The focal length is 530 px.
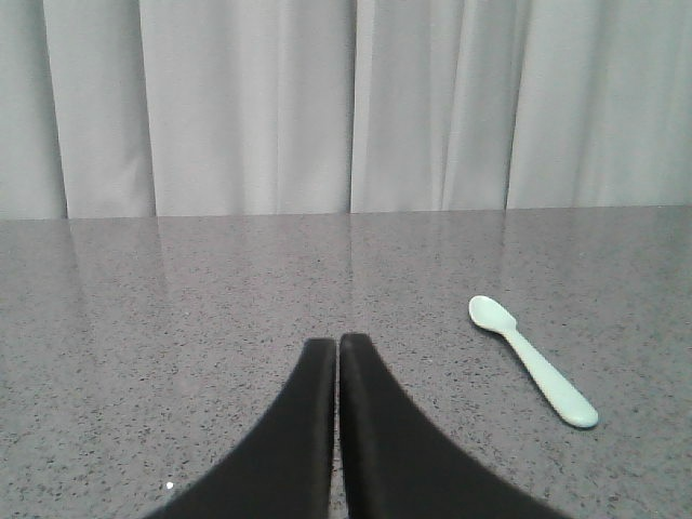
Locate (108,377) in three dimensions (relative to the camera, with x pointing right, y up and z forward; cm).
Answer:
(-15.0, -9.4, 36.0)

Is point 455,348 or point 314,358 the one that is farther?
point 455,348

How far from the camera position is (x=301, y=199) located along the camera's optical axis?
74.8 cm

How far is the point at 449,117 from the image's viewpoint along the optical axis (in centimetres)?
73.5

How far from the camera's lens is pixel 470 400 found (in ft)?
1.088

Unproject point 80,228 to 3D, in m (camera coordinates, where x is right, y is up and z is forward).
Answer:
(-0.318, 0.011, 0.679)

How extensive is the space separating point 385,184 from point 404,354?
40.3 cm

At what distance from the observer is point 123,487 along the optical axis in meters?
0.267

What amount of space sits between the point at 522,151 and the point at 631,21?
0.226 m

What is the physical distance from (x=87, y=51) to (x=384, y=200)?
42.8 cm

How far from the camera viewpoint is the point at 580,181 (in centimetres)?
78.2

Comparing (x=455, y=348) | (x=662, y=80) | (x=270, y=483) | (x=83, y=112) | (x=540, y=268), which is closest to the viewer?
(x=270, y=483)

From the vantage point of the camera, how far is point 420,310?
451mm

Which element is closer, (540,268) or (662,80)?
(540,268)

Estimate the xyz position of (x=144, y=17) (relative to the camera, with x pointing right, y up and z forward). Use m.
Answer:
(-0.232, 0.271, 0.664)

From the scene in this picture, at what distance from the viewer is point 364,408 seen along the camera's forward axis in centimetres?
8.6

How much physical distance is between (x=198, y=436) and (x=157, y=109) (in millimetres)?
506

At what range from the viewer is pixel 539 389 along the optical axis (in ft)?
1.128

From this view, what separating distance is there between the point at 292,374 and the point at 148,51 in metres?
0.672

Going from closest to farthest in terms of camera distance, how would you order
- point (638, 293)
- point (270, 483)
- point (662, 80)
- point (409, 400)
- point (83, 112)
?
point (270, 483) → point (409, 400) → point (638, 293) → point (83, 112) → point (662, 80)

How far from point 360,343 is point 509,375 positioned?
28.0 cm

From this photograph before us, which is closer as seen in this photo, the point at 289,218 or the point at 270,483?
the point at 270,483

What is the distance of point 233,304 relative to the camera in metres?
0.467
